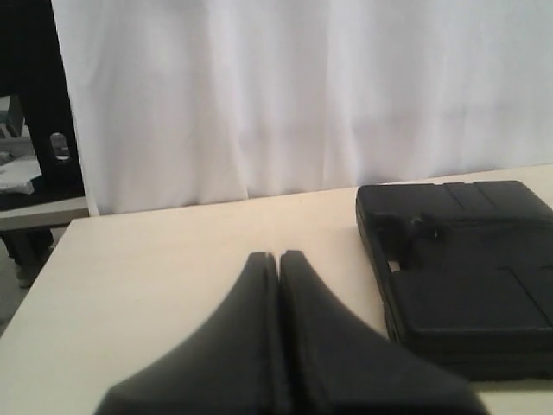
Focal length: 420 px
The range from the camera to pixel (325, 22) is 60.7 centimetres.
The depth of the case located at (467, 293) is 37.2 centimetres.
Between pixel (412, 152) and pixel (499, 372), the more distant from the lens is pixel (412, 152).
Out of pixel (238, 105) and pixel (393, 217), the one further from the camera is pixel (238, 105).
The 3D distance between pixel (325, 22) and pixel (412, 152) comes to 26.5 centimetres.
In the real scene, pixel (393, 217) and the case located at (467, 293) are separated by 13.4 centimetres, point to point.
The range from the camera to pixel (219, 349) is 6.8 centimetres.
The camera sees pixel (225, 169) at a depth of 67.4 centimetres.
